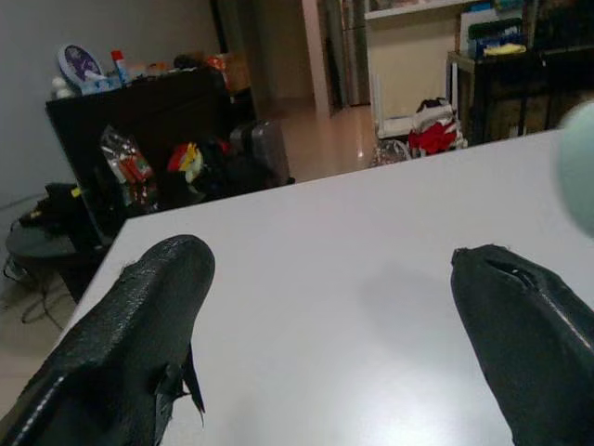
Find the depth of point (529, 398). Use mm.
71 mm
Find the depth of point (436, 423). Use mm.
238 mm
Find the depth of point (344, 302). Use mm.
350 mm
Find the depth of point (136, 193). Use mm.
1327 mm
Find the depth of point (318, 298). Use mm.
361 mm
